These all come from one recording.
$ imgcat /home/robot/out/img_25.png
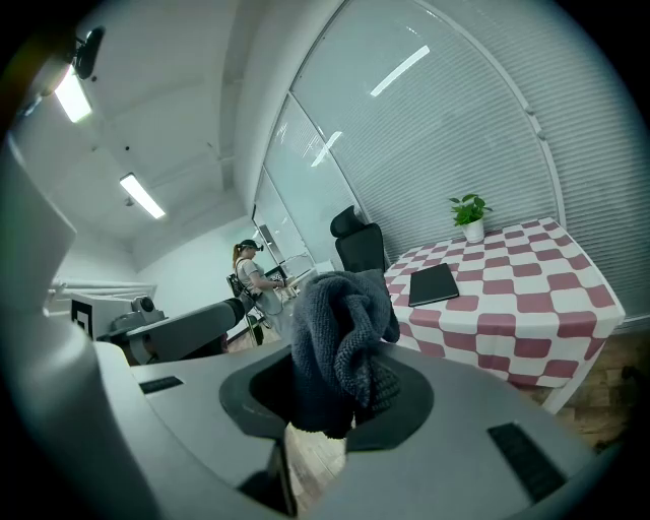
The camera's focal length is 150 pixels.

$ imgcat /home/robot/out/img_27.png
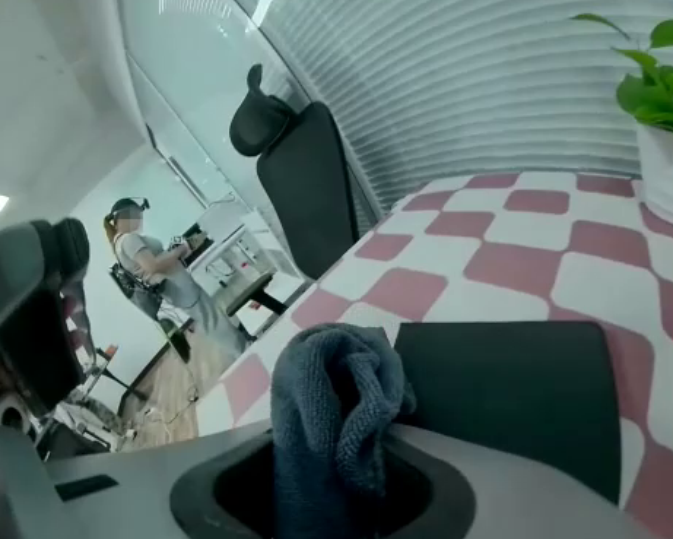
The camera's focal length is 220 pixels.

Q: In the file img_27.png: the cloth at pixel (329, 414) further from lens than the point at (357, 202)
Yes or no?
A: No.
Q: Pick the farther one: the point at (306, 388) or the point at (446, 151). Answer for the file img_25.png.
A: The point at (446, 151).
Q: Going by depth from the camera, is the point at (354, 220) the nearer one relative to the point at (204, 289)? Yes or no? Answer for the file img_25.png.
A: Yes.
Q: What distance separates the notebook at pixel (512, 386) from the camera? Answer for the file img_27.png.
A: 98mm.
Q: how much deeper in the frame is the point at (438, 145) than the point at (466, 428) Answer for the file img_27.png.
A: 330mm.
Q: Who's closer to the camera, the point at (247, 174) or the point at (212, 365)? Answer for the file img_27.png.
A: The point at (247, 174).
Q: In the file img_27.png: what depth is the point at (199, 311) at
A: 1318mm.
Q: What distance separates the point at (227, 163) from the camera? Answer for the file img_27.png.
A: 1212mm.
